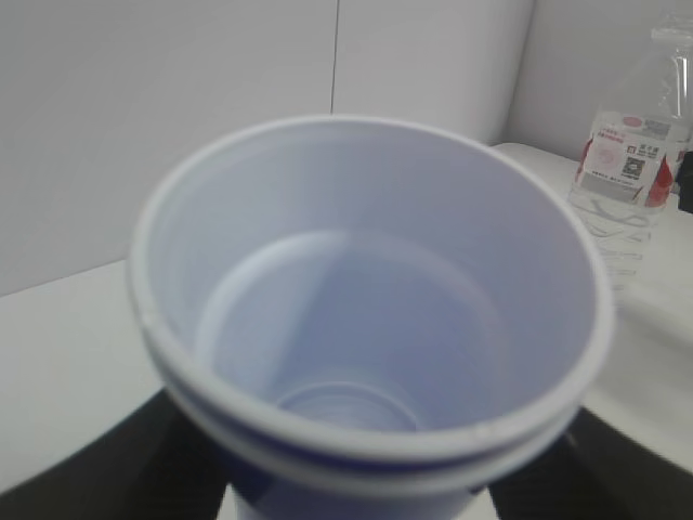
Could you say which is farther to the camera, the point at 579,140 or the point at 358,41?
the point at 579,140

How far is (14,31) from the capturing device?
323mm

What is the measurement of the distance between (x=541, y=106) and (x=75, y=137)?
0.65 m

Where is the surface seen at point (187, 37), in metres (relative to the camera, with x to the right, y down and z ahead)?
(-0.118, -0.153, 0.401)

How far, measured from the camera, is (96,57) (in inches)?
14.22

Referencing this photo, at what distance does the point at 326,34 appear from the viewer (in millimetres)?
494

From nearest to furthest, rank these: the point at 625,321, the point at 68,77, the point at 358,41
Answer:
the point at 68,77, the point at 625,321, the point at 358,41

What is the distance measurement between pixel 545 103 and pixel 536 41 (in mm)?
88

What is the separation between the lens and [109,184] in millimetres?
405

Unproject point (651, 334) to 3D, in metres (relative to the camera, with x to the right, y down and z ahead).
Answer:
(0.237, 0.071, 0.418)

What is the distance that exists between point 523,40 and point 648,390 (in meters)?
0.56

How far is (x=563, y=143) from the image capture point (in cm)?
79.0

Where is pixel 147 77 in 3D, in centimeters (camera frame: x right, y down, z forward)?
(-14.5, -12.0, 39.1)

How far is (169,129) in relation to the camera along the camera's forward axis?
421mm

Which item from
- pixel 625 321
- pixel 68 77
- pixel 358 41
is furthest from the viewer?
pixel 358 41

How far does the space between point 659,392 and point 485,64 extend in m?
0.49

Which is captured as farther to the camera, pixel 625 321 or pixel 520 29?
pixel 520 29

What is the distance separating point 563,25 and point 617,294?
1.471 ft

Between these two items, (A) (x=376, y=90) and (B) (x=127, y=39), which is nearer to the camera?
(B) (x=127, y=39)

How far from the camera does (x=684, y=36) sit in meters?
0.32

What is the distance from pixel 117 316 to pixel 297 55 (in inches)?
10.61

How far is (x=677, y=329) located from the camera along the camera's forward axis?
16.81 inches

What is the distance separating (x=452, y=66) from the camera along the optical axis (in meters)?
0.66
